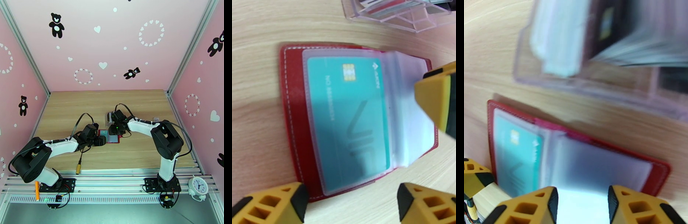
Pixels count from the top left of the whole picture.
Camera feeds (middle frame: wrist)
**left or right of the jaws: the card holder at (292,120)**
That's left.

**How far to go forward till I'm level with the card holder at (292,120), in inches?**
The card holder at (292,120): 0.7 inches.

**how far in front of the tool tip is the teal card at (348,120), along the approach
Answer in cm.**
The teal card at (348,120): 2.9 centimeters.

